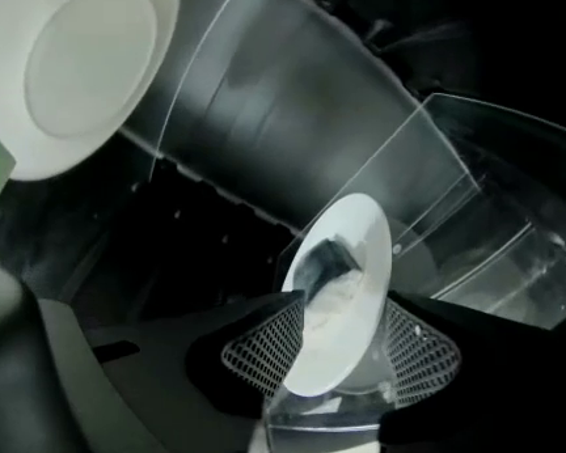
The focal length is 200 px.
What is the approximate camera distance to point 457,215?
24.3cm

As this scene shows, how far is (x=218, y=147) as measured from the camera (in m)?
0.27

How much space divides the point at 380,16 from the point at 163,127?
30.4cm

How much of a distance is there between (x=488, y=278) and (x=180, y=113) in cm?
48.0

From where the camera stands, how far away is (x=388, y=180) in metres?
0.26

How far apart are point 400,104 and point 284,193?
0.21 meters

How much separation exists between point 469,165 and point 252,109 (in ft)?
1.09

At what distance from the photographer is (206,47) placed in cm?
18.3

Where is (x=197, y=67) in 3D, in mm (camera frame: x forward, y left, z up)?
(200, 118, 187)

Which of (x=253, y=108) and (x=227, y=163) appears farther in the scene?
(x=227, y=163)

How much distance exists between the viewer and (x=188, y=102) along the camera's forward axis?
23.3 centimetres

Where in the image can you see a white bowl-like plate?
(67, 41)

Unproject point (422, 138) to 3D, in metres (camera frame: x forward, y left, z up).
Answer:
(0.208, -0.187, 0.120)

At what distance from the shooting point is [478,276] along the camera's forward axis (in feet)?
0.62

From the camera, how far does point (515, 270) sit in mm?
143

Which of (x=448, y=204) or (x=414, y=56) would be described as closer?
(x=414, y=56)

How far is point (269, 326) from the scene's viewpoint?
84 mm
